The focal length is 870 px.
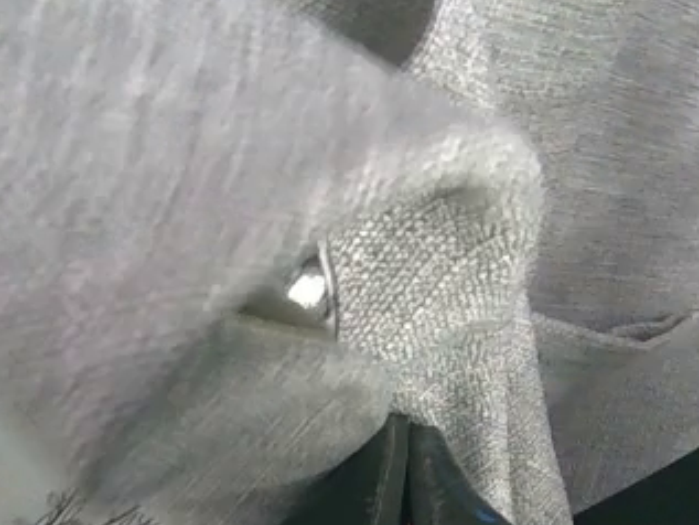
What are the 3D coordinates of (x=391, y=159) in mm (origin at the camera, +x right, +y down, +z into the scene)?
(5, -12, 100)

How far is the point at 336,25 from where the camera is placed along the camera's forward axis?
0.404 ft

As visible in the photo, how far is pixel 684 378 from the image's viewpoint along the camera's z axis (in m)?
0.196

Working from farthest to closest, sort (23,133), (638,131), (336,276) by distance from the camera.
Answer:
(638,131)
(336,276)
(23,133)

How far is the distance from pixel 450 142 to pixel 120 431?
53 millimetres

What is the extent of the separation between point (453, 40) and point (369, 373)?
4.9 cm

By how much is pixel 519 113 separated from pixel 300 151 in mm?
62

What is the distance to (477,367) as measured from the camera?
137mm

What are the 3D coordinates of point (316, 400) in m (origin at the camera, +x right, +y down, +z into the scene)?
(-0.004, 0.019, 0.120)

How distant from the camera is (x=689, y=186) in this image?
0.181 m

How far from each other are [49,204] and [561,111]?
93 mm

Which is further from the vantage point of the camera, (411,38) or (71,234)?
(411,38)

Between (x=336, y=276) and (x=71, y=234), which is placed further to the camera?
(x=336, y=276)

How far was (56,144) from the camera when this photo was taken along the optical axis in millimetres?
95

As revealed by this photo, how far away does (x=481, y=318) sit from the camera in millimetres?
134

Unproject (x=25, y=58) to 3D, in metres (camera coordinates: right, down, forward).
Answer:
(-0.033, -0.021, 0.094)

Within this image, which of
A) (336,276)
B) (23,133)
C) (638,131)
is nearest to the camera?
(23,133)

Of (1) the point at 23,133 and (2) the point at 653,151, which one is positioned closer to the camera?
(1) the point at 23,133

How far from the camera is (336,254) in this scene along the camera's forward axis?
11.9cm

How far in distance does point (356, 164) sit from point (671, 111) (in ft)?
0.315

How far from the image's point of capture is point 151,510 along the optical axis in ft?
0.421

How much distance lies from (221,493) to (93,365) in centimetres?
3.2

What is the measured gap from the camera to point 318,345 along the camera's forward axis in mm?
120
